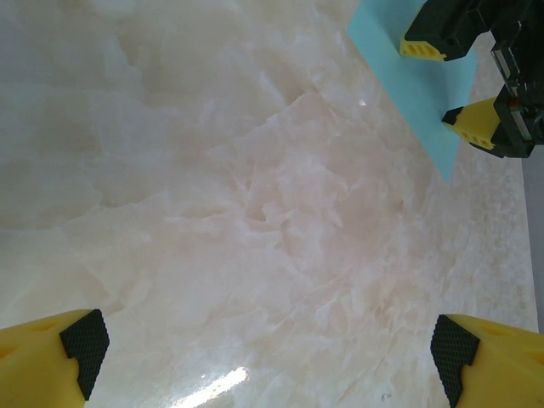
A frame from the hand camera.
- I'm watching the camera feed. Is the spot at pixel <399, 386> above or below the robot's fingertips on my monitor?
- below
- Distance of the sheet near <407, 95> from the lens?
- ~30.5 centimetres
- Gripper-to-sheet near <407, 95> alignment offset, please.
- right: 12.7 centimetres, up: 3.0 centimetres
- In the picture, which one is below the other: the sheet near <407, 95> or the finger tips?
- the finger tips
